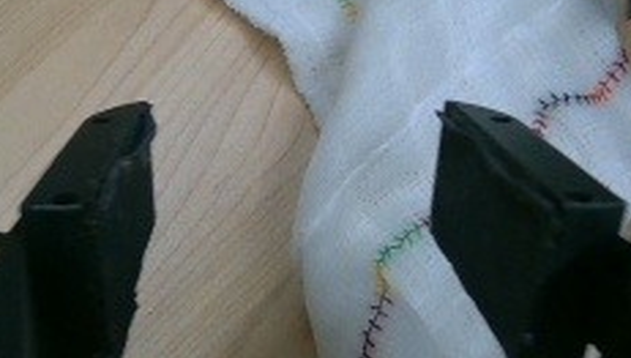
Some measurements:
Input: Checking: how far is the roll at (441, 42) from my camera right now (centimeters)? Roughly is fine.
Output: Roughly 14 cm.
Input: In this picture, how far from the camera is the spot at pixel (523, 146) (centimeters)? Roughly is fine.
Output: The camera is 9 cm from the spot at pixel (523, 146).
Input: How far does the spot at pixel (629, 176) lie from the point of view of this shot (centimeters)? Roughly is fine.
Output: It's about 14 cm away.
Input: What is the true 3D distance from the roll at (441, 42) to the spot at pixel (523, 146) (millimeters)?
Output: I'd say 62 mm.
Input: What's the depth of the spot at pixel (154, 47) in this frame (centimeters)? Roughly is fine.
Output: 17 cm, roughly.
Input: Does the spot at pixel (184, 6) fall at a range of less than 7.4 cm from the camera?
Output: No
